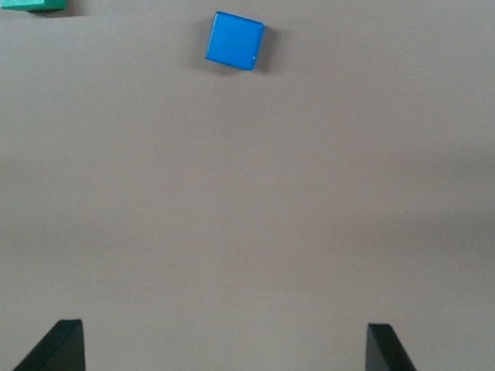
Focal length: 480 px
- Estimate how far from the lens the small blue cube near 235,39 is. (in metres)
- 0.488 m
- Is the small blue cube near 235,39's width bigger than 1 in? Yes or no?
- yes
